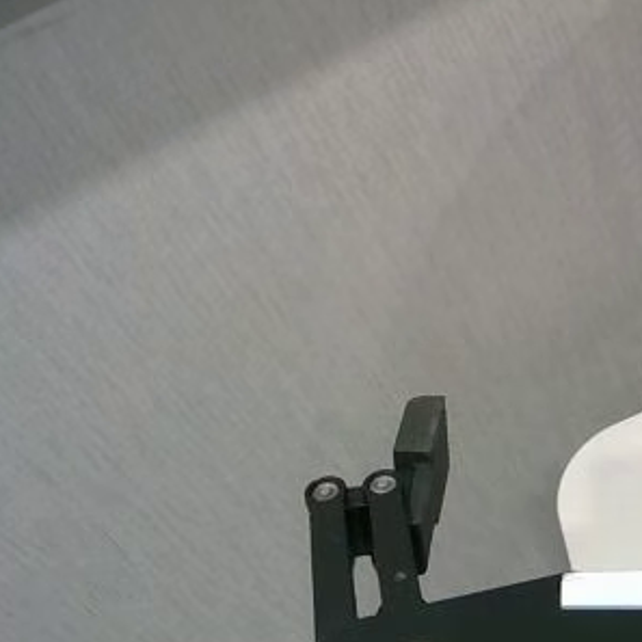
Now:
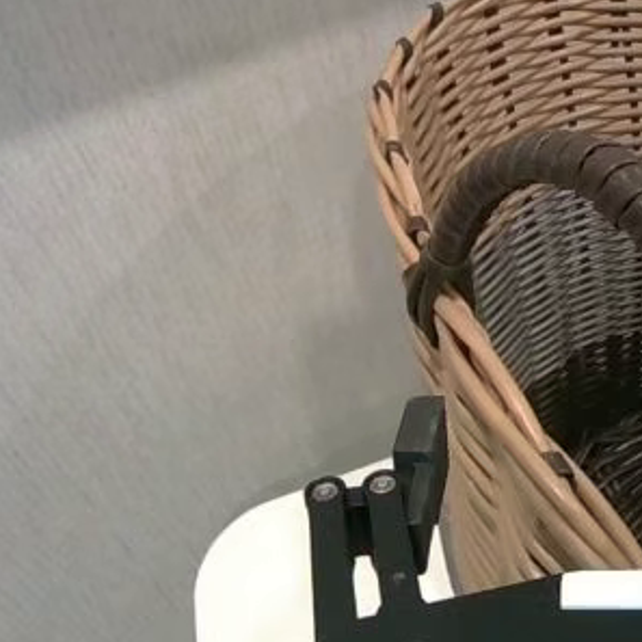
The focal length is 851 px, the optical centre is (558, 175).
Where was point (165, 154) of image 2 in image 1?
[482, 60]
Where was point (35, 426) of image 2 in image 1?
[393, 355]
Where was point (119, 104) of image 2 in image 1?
[439, 10]
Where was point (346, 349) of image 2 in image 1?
out of view
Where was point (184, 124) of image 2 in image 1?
[497, 26]
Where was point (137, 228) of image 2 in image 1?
[464, 140]
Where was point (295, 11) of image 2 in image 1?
out of view
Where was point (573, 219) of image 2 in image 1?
out of view
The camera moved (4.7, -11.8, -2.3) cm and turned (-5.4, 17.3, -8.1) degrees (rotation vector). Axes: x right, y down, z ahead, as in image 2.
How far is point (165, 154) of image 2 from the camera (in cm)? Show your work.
Same point in image 1: (482, 60)
Lens distortion: small
Corrected for the turn = (482, 60) rotated by (5.4, -17.3, 8.1) degrees = (229, -65)
Parallax in y = -65 - 154 = -219 px
Pixels from centre = -65 - 175 = -240 px
Depth = (focal length × move down - pixels from centre × move ahead) / parallax = (851 × (-11.8) - (-240) × (-2.3)) / (-219) = (-10041.8 - 552) / (-219) = -10593.8 / (-219) = 48.4 cm
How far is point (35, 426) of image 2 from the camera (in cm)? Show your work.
Same point in image 1: (393, 355)
Lens distortion: too large to triangulate
Depth ≈ 52.7 cm
